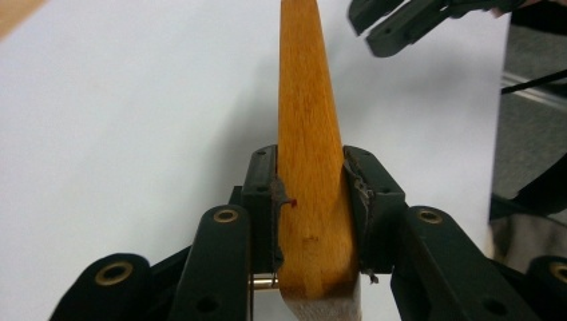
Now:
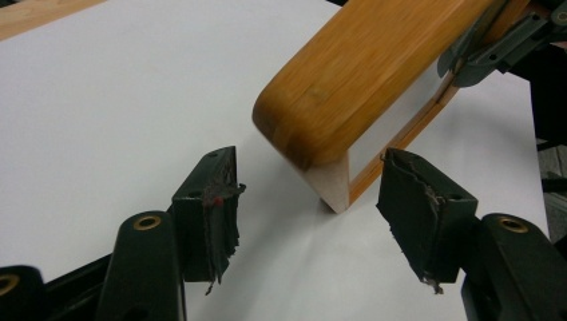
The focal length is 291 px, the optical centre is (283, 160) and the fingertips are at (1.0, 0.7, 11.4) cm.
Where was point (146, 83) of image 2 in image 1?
[92, 103]
